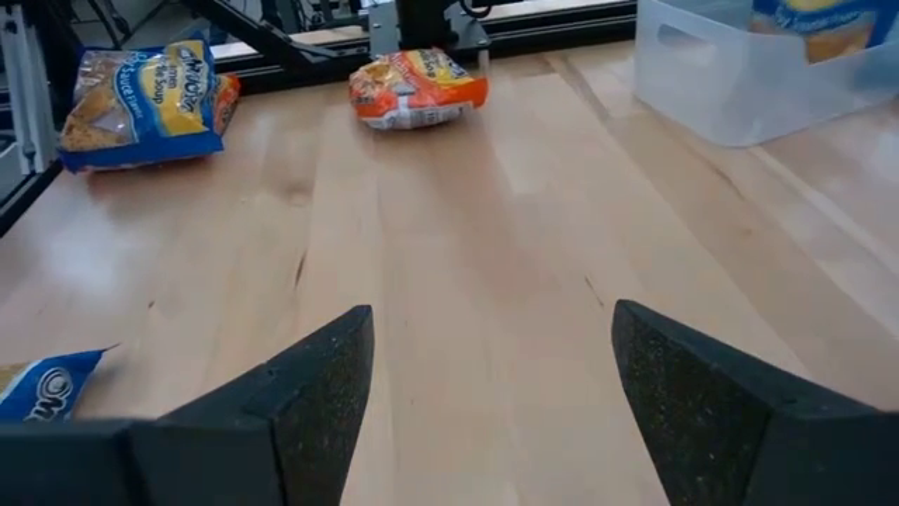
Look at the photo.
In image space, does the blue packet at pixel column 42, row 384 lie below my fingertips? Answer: yes
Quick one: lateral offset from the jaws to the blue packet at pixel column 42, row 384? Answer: left by 18.9 centimetres
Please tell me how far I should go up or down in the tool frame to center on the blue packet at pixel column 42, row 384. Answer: down by 6.9 centimetres
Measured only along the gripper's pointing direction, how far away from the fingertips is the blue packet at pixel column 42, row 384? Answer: approx. 7.0 centimetres
